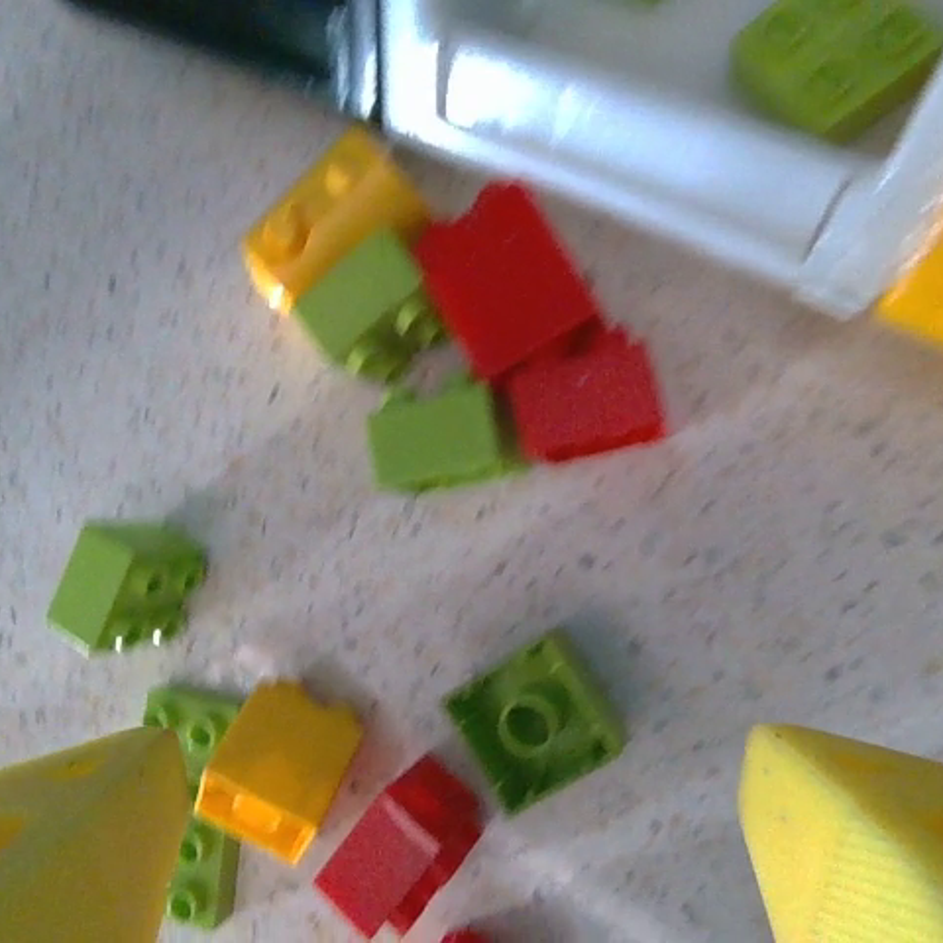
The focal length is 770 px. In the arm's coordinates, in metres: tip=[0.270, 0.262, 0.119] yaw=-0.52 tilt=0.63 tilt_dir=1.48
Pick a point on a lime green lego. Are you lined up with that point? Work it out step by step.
Lime green lego: at (539, 725)
Where the gripper would land if it went straight down: (571, 666)
Error right in the image ~ -0.009 m
Error up in the image ~ -0.014 m
Image right, in the arm's axes = (cos(yaw), sin(yaw)) = (cos(-0.52), sin(-0.52)) = (0.868, -0.497)
Image up, in the arm's axes = (-sin(yaw), cos(yaw)) = (0.497, 0.868)
Move = error right * image right + error up * image up = -0.009 * (0.868, -0.497) + (-0.014) * (0.497, 0.868) = (-0.015, -0.008) m
Goal = tip + move = (0.270, 0.262) + (-0.015, -0.008) = (0.255, 0.254) m
Distance to move = sqrt((-0.015)**2 + (-0.008)**2) = 0.017 m
Lined up (within 0.02 m)? 0.017 < 0.02, so yes
